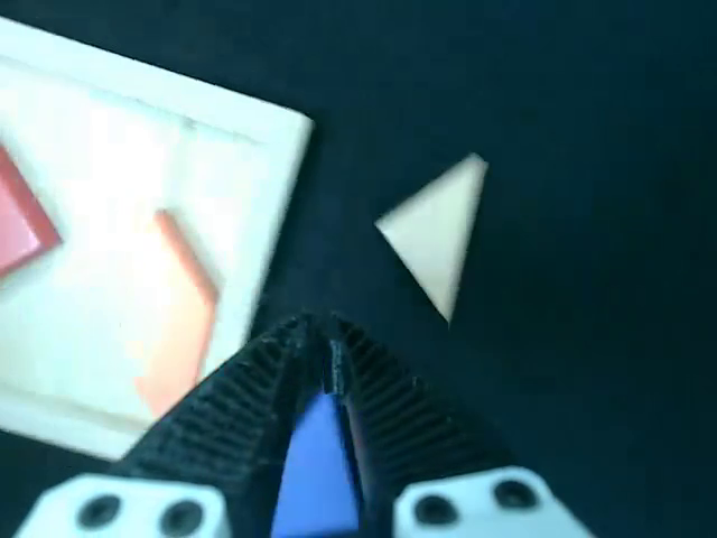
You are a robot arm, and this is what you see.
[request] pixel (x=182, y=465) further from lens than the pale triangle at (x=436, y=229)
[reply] no
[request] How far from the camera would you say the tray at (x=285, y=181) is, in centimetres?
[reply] 15.0
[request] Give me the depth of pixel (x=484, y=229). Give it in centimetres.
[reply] 15.7
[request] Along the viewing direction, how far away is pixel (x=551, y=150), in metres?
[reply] 0.153
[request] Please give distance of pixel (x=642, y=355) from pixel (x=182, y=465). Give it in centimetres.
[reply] 14.4
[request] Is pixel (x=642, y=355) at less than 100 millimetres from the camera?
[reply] no
